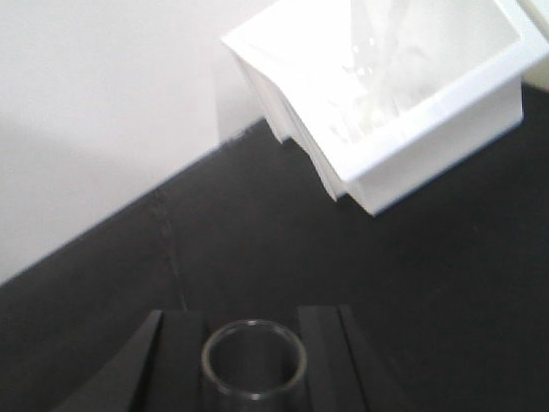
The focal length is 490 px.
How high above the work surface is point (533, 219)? Measured up from the work surface, point (533, 219) is at 0.0cm.
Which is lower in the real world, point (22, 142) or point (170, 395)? The one that's lower is point (22, 142).
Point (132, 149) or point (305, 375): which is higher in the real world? Of point (132, 149) and point (305, 375), point (305, 375) is higher.
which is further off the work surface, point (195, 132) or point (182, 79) Of point (195, 132) and point (182, 79), point (182, 79) is higher.
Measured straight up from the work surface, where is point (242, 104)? Relative to the work surface, the height of point (242, 104) is 4.4cm.
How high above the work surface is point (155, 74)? Measured up from the work surface, point (155, 74) is at 12.6cm.
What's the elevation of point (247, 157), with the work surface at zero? Measured up from the work surface, point (247, 157) is at 0.0cm.
